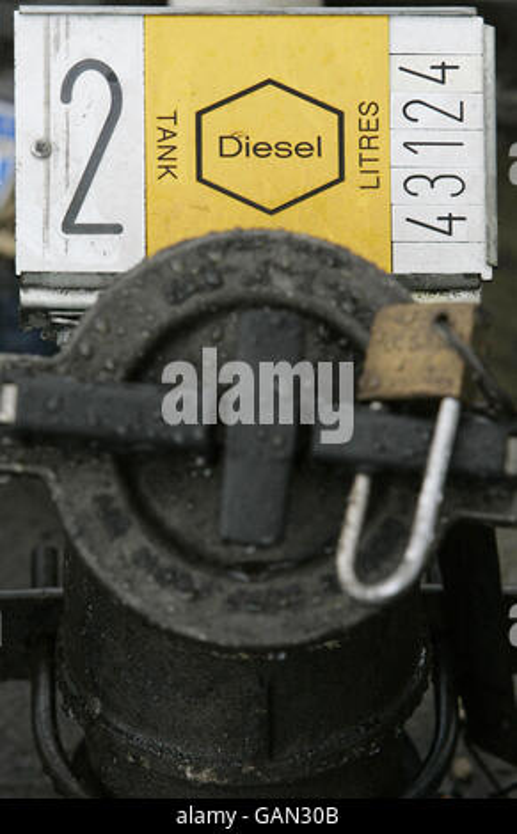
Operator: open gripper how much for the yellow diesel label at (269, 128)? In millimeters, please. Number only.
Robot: 82
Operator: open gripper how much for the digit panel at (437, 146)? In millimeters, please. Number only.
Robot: 36
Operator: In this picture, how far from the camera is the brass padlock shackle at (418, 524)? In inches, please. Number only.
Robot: 16
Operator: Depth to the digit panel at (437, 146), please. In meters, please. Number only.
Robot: 0.55
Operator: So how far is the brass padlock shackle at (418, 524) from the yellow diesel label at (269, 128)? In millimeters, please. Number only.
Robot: 202
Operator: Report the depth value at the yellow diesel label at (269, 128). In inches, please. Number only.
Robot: 21
